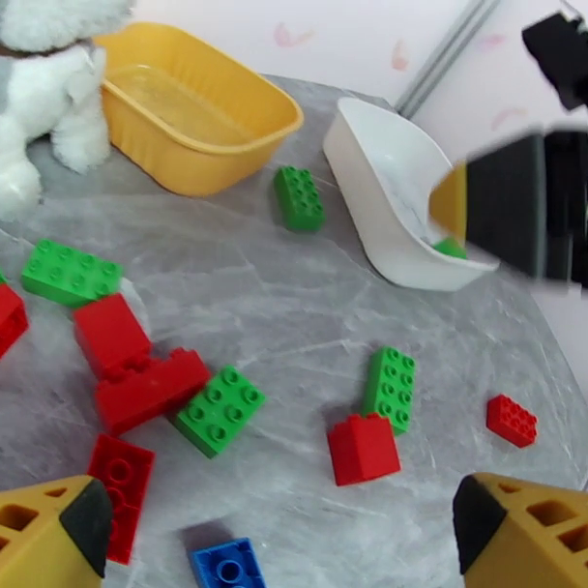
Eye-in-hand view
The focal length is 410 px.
To line up with the red lego at (362, 444), the gripper must shift right.
Measured from the camera, the yellow tray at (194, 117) is 38.8 centimeters away.
In the photo, the yellow tray is found to the left of the gripper.
The forward distance from the fingertips along the approach axis to the red lego at (362, 444) is 11.3 centimeters.
For the fingers to point right at the yellow tray, the wrist-cam view says move up.
